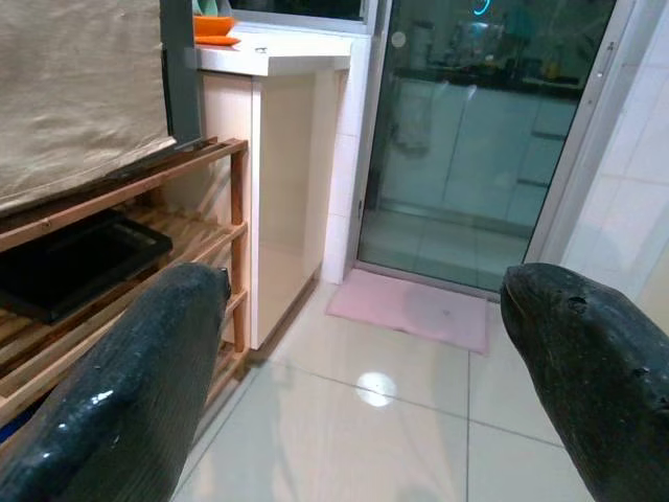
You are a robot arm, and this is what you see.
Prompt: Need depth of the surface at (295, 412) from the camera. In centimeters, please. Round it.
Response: Roughly 102 cm

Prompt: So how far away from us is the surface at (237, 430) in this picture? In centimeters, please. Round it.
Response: Roughly 97 cm

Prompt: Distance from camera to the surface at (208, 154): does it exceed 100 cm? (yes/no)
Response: No

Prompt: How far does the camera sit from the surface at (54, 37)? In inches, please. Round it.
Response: Roughly 17 in

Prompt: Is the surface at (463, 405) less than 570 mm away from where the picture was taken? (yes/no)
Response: No

